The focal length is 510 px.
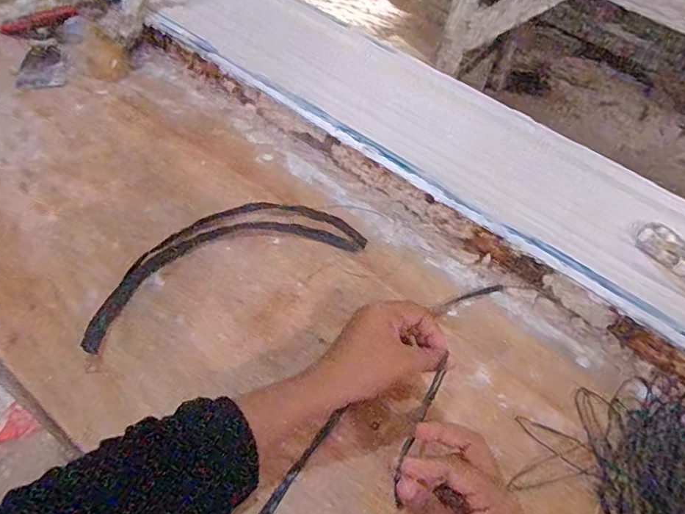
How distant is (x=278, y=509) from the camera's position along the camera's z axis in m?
0.392

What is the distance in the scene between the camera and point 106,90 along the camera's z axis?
2.172ft

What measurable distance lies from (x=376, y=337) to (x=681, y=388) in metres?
0.305

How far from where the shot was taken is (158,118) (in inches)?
25.03

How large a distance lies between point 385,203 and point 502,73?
1.877m

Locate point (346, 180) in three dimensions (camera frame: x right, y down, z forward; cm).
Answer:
(0.4, -9.2, 60.7)

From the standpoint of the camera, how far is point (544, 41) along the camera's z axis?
2160 mm

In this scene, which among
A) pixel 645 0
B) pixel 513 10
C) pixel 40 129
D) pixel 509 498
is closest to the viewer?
pixel 509 498

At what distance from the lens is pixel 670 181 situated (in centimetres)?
210.7

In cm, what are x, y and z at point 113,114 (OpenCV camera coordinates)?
(-28.8, -17.9, 63.3)

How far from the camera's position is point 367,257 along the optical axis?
54.6 centimetres

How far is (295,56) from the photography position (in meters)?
0.767

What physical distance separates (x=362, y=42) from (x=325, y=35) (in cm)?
5.5

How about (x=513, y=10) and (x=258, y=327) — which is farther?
(x=513, y=10)

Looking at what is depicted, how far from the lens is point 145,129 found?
62.1 centimetres

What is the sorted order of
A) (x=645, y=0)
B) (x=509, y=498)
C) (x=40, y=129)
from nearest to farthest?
(x=509, y=498)
(x=40, y=129)
(x=645, y=0)

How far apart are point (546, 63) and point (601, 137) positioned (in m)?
0.398

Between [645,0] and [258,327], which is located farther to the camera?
[645,0]

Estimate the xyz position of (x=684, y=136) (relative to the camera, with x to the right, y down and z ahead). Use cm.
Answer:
(136.4, -48.0, 204.7)

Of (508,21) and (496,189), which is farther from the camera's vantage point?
(508,21)

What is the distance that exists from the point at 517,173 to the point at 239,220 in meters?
0.383

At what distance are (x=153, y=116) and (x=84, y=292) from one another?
0.267m

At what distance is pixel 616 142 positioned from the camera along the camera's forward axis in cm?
217.3
